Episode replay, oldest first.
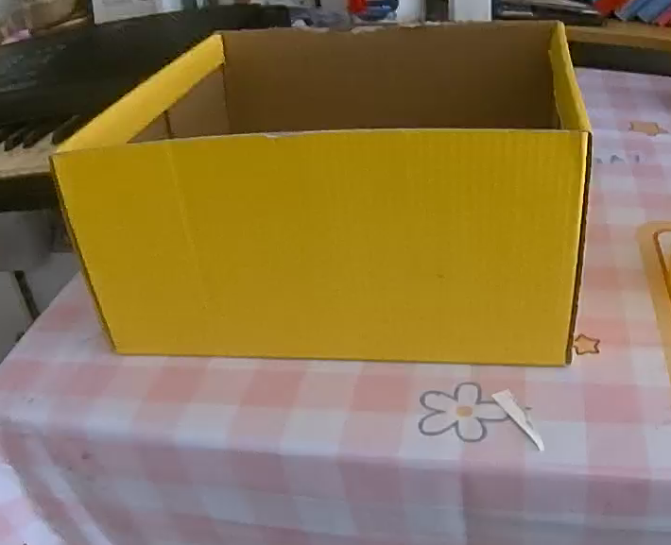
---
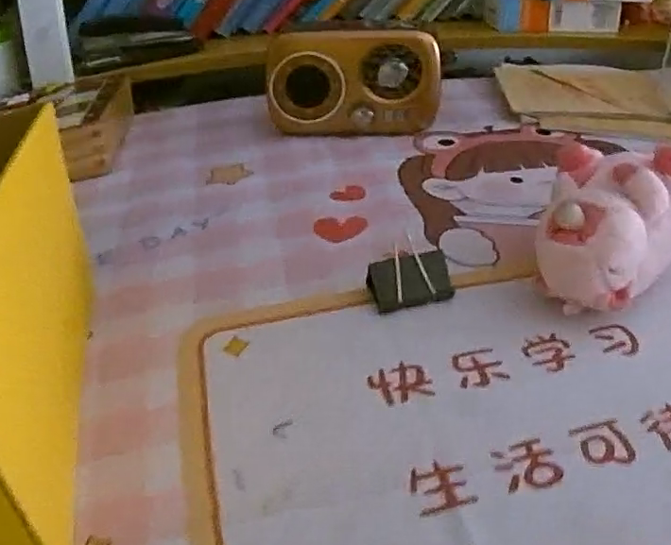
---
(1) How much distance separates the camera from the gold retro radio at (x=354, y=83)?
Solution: 0.548 metres
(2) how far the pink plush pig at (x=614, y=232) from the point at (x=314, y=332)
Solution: 0.157 metres
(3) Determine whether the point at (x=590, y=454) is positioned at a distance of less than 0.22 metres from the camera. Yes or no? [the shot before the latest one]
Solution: no
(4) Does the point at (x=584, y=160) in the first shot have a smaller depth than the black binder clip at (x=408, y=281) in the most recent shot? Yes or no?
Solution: yes
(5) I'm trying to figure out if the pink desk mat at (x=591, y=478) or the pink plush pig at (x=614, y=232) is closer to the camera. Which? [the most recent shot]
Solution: the pink desk mat
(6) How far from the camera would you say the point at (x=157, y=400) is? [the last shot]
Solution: 0.326 metres
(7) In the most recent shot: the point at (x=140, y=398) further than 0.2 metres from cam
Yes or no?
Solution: yes
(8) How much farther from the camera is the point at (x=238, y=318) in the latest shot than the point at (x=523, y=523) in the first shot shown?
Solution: 0.092 metres
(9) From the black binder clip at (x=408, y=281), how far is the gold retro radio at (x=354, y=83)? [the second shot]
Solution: 0.236 metres
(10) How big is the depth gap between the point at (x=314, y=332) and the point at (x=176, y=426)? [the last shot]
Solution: 0.048 metres
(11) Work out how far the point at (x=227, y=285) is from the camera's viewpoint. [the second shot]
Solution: 0.404 metres
